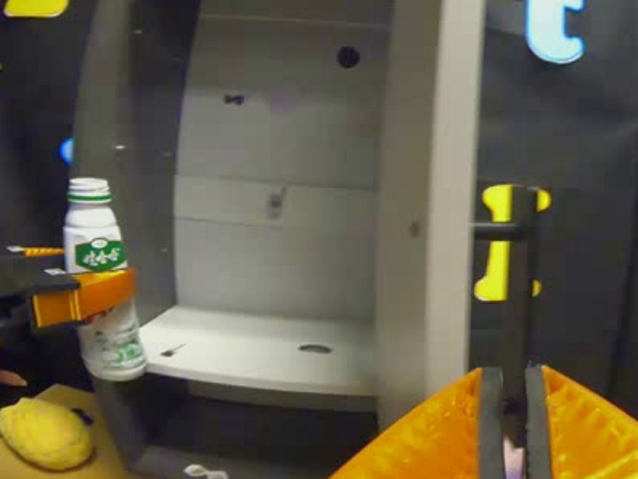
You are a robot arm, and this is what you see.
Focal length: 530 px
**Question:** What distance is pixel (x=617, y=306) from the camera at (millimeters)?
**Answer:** 1068 millimeters

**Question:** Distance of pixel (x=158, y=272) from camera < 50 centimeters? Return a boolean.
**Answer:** False

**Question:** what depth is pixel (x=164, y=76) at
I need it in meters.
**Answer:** 0.738 meters

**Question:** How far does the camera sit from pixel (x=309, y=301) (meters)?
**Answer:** 0.814 meters

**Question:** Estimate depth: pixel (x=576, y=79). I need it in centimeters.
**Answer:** 100.9 centimeters

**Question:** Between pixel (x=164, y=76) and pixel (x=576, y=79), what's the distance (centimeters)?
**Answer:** 88.5 centimeters

